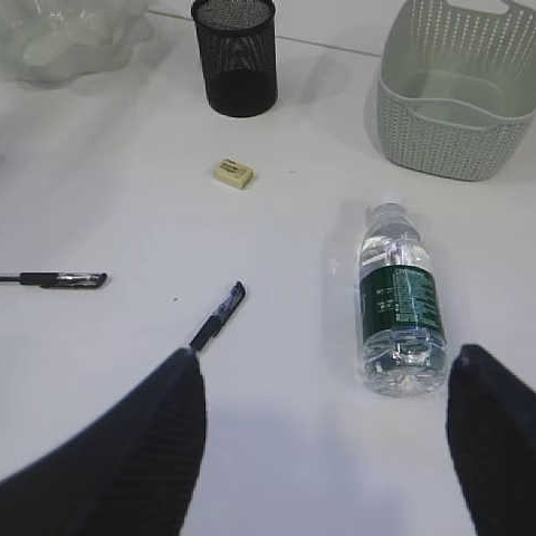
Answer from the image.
The TCP must translate sideways to align with the bottle, by two inches to the right.
The approach depth from the fingertips to the bottle is about nine inches.
